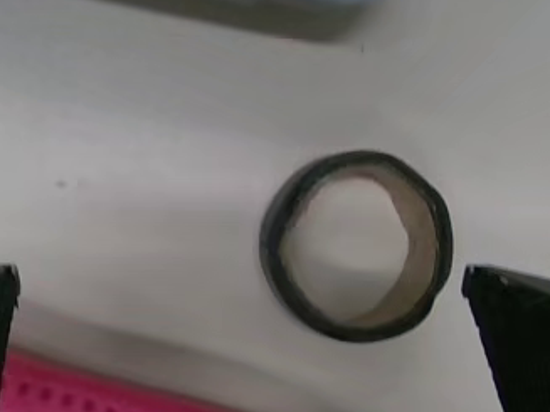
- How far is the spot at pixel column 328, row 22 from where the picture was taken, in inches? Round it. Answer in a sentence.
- The spot at pixel column 328, row 22 is at a depth of 5 inches.
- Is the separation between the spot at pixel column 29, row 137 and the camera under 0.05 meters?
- no
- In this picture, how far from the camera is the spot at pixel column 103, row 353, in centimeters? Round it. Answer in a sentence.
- Looking through the camera, the spot at pixel column 103, row 353 is about 13 centimeters away.
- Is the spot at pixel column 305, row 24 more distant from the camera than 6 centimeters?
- yes
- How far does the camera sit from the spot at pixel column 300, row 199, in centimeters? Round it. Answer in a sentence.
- The spot at pixel column 300, row 199 has a depth from the camera of 14 centimeters.
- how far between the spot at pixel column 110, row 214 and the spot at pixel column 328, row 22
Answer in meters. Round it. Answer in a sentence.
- The 3D distance between the spot at pixel column 110, row 214 and the spot at pixel column 328, row 22 comes to 0.06 meters.
